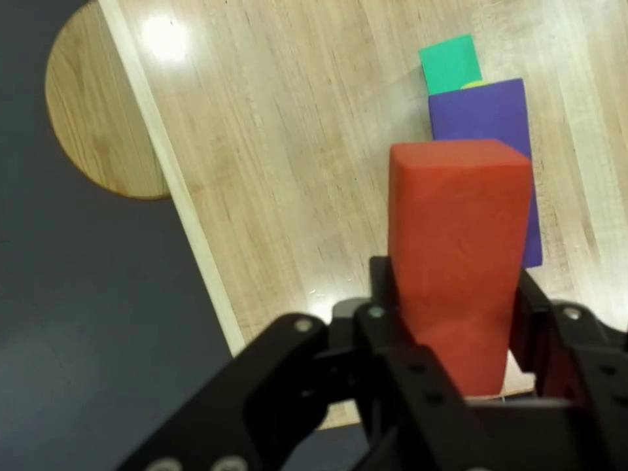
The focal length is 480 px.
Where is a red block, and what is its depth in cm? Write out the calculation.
Pixel: (460, 223)
Edge pixels: (392, 266), (521, 269)
Apparent size = sqrt((521 - 392)^2 + (269 - 266)^2) = 129 px
Real size: about 3.7 cm
Depth = focal length * real size / apparent size = 480 * 3.7 / 129 = 13.8 cm
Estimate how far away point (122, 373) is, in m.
1.776
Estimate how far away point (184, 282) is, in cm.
164.3
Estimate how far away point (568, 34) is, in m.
0.381
